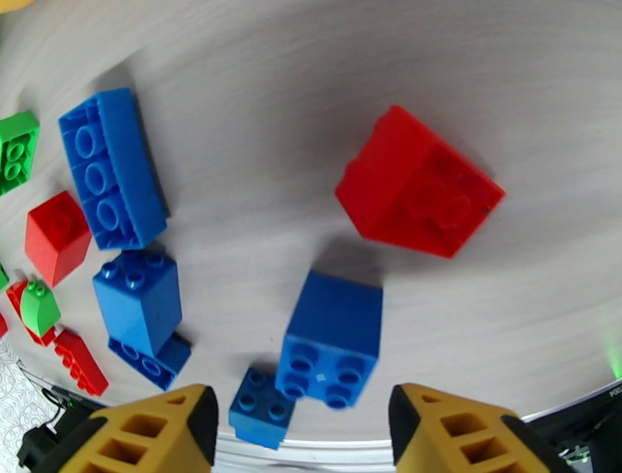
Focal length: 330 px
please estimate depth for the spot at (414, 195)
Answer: That's 3.1 in.
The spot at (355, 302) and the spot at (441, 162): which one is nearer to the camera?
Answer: The spot at (441, 162) is closer to the camera.
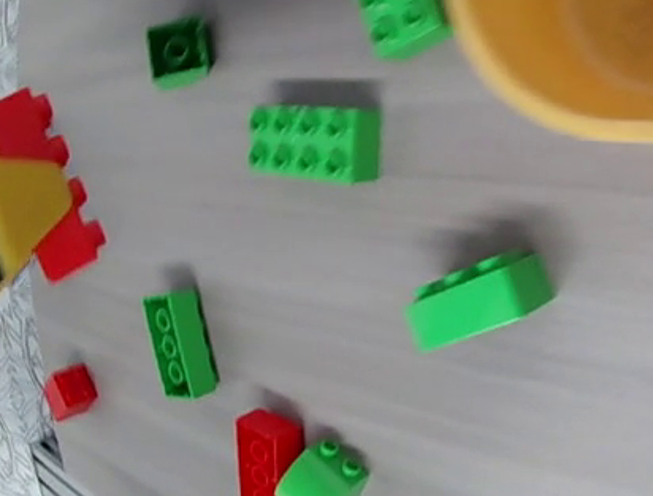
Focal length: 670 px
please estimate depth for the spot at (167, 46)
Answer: That's 13.5 in.
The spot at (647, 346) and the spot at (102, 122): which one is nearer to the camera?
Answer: The spot at (647, 346) is closer to the camera.
